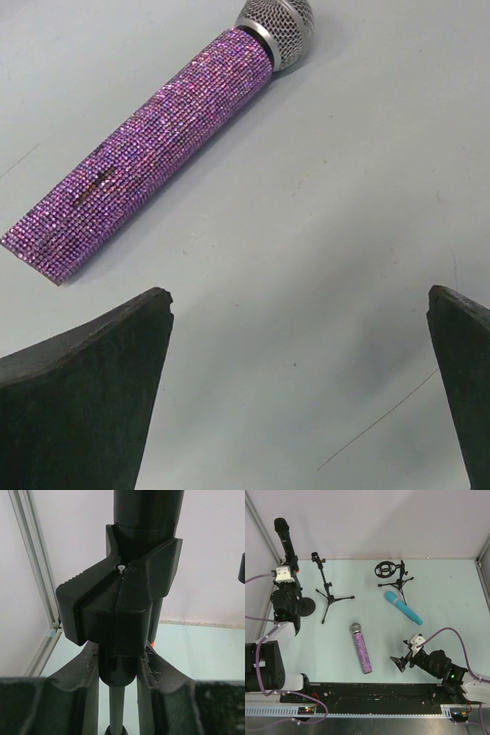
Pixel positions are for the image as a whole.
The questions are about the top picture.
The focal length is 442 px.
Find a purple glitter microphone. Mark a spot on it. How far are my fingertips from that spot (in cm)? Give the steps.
Where the fingertips would meet: pixel (298, 297), depth ≈ 14.9 cm
Purple glitter microphone: pixel (139, 153), depth ≈ 23.5 cm
Forward = object depth - fingertip depth = 23.5 - 14.9 = 8.6 cm
Right of the fingertips ≈ -8.6 cm
Down from the fingertips ≈ -6.7 cm
Straight-line distance = √(forward² + right² + down²) = √(8.6² + (-8.6)² + (-6.7)²) = 13.9 cm
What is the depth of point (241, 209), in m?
0.26
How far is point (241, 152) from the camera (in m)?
0.28
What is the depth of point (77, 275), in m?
0.24
